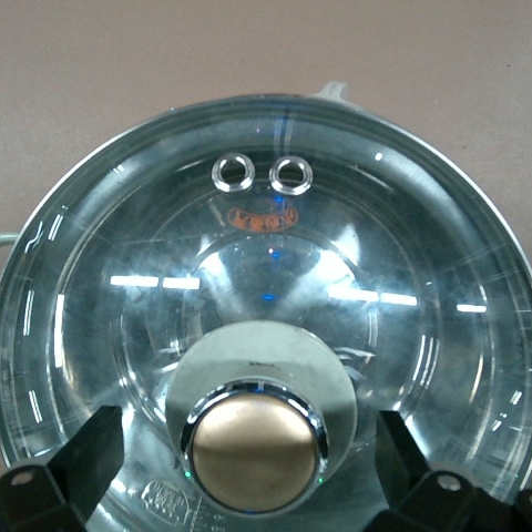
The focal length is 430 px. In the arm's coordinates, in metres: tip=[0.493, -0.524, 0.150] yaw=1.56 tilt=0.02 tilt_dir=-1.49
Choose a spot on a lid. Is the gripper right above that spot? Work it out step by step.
Lid: at (297, 213)
Where the gripper would land: (250, 433)
Gap right in the image ~ 0.020 m
Gap up in the image ~ 0.083 m
Image right, in the arm's axes = (cos(yaw), sin(yaw)) = (cos(1.56), sin(1.56)) = (0.011, 1.000)
Image up, in the arm's axes = (-sin(yaw), cos(yaw)) = (-1.000, 0.011)
Move = gap right * image right + gap up * image up = 0.020 * (0.011, 1.000) + 0.083 * (-1.000, 0.011) = (-0.083, 0.021) m
New position = tip + move = (0.493, -0.524) + (-0.083, 0.021) = (0.410, -0.503) m
Length of the move = sqrt((-0.083)**2 + 0.021**2) = 0.086 m
Lined up (within 0.02 m)? 0.086 >= 0.02, so no
